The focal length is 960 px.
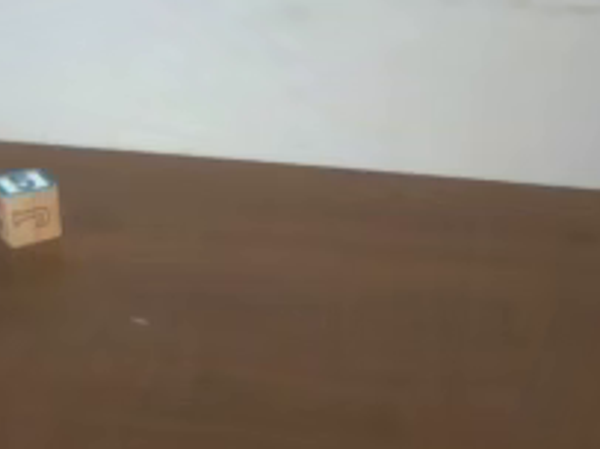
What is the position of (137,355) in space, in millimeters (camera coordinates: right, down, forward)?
(-74, 60, 435)

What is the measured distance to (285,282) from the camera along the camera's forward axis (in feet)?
1.636

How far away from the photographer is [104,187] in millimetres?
597

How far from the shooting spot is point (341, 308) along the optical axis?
1.572 feet

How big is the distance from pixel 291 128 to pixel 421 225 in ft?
0.389

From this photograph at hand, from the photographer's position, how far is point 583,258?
536 millimetres

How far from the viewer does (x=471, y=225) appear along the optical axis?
0.569m

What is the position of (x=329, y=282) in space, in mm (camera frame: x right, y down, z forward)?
(16, 31, 501)

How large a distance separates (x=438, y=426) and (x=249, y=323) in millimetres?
112

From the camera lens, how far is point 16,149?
64.7 cm

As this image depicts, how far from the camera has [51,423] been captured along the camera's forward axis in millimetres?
389

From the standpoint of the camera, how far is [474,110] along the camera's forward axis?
2.002 feet

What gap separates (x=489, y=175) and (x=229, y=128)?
17.3 centimetres

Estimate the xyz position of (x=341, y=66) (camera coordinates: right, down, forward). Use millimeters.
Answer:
(26, -98, 608)

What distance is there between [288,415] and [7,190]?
0.210m

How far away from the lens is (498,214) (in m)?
0.584

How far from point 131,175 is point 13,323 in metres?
0.178

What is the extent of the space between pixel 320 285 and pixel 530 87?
202 millimetres
